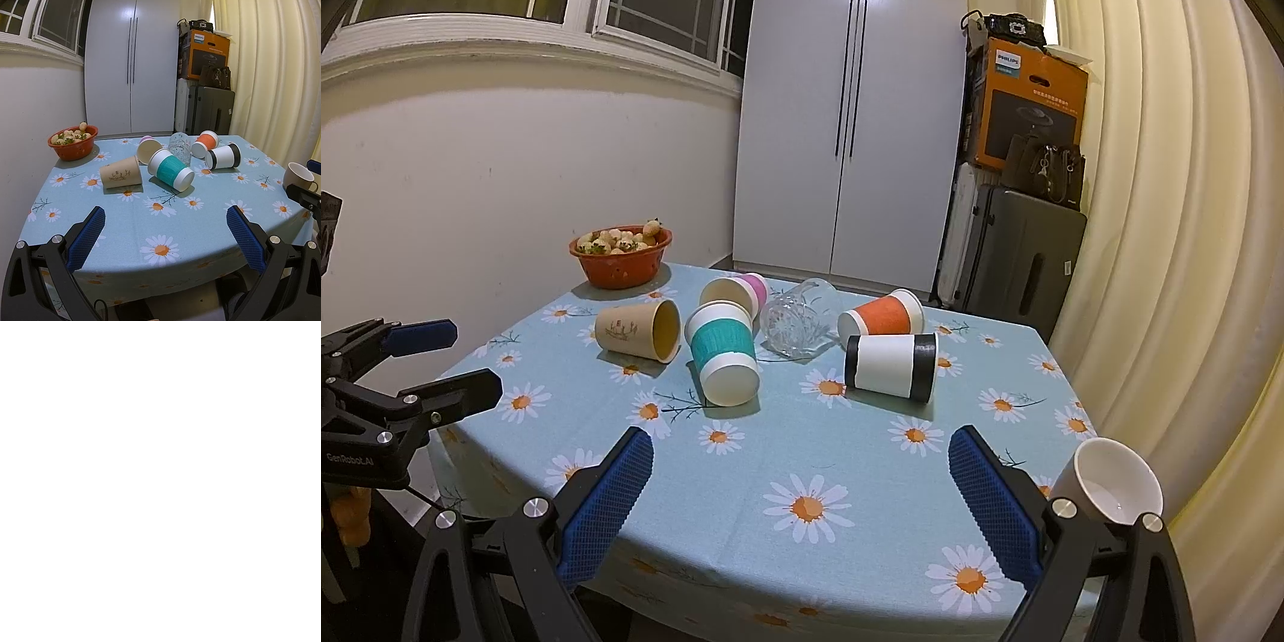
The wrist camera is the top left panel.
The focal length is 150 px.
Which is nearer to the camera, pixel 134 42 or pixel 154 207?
pixel 154 207

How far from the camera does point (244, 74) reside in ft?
3.354

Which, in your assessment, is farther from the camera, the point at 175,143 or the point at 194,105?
the point at 194,105

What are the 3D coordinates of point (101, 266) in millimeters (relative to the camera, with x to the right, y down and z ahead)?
(-92, 158, 176)

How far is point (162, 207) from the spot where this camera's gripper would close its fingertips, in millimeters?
176

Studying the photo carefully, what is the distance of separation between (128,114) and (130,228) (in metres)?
1.541

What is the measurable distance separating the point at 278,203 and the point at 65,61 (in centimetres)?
147.7

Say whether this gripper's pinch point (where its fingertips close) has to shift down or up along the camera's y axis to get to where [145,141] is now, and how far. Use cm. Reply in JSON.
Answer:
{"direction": "up", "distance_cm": 9.0}

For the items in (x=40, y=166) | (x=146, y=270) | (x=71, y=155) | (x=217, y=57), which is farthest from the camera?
(x=217, y=57)

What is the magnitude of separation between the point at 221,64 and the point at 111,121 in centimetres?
133.0

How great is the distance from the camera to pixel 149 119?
1.702 metres

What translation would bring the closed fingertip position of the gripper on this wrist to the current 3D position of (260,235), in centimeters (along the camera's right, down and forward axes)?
(5.2, 0.4, -6.4)

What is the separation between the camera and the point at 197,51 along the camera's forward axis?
1.152 m

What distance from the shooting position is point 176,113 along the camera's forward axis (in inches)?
68.33

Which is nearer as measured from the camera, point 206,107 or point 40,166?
point 40,166

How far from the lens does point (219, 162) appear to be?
39.7 centimetres

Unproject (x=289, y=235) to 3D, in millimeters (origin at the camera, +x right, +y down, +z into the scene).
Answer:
(412, 237, 311)

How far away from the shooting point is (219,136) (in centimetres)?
66.6

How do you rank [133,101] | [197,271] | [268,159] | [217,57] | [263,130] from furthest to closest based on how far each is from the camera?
[133,101], [217,57], [263,130], [268,159], [197,271]

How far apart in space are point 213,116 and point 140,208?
121.0 centimetres

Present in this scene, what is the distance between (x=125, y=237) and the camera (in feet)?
0.753

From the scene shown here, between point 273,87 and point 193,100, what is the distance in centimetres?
74.1

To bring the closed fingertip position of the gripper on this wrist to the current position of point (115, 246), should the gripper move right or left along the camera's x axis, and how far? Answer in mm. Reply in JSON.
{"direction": "left", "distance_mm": 79}

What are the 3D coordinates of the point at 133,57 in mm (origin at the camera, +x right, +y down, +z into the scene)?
(-297, -1071, 1316)

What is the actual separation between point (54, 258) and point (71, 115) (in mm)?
1401

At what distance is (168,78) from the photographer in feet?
4.919

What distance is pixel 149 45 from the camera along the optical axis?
1271 mm
